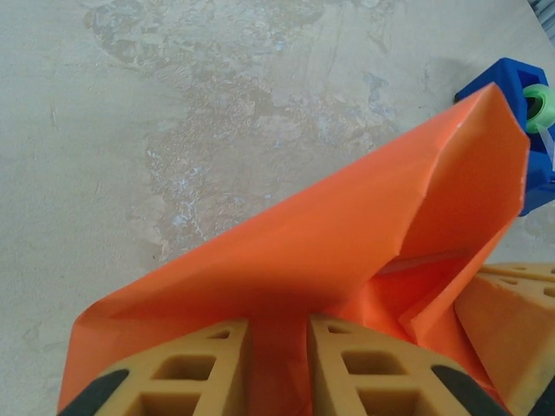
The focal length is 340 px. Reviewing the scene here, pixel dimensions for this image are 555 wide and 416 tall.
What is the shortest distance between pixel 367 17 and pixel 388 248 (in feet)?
1.37

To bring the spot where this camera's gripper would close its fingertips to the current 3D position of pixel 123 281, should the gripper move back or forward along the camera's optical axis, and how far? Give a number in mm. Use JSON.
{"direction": "forward", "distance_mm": 131}

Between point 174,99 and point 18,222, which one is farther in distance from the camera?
point 174,99

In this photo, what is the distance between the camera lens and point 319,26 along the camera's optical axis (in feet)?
1.24

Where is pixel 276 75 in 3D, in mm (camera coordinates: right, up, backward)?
(2, 127, -331)

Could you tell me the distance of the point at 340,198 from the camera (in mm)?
80

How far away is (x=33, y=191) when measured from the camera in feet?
0.75

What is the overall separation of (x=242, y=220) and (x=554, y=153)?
11.82 inches

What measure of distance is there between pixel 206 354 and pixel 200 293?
18mm

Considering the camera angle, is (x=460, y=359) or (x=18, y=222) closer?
(x=460, y=359)

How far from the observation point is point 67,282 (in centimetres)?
21.5

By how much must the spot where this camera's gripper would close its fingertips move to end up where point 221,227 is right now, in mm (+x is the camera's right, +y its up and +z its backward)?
(-41, 18, -166)

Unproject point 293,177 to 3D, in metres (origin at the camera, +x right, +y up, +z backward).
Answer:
(0.017, 0.025, -0.296)

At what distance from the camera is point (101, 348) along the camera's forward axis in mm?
92

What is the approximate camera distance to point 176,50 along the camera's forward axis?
30.5cm

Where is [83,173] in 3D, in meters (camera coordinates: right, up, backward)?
(-0.137, 0.023, -0.242)

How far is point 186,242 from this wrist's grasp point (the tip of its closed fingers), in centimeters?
16.7

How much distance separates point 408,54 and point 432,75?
1.56 inches

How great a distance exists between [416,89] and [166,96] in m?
0.28

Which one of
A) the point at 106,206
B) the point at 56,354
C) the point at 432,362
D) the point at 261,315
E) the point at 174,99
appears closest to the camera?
the point at 432,362

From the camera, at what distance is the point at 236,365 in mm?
67

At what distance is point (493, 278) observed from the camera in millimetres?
111

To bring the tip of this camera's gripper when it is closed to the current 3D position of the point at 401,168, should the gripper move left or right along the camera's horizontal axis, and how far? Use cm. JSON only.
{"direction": "right", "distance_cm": 2.9}

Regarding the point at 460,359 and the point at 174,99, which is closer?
the point at 460,359

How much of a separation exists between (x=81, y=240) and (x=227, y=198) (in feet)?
0.35

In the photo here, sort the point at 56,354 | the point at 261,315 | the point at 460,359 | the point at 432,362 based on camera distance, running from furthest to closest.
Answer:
the point at 56,354 → the point at 460,359 → the point at 261,315 → the point at 432,362

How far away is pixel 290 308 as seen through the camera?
89 mm
